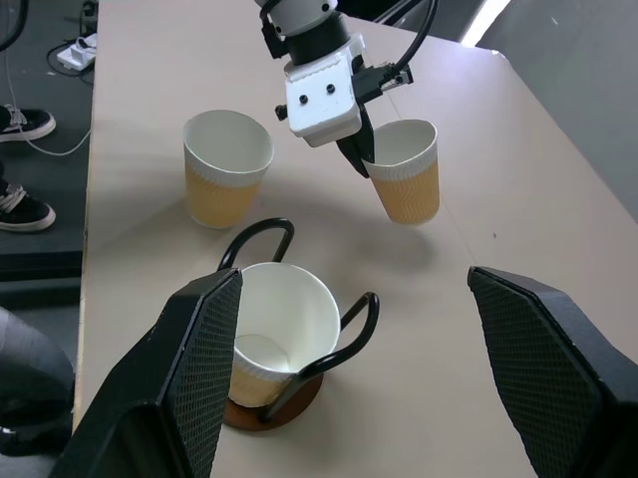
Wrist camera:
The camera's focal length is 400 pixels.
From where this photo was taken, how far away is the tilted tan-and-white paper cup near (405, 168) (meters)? The tilted tan-and-white paper cup near (405, 168) sits about 0.340 m away.
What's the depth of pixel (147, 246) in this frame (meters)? 0.332 m, roughly.
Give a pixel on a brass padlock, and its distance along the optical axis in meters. I can't see the brass padlock here.
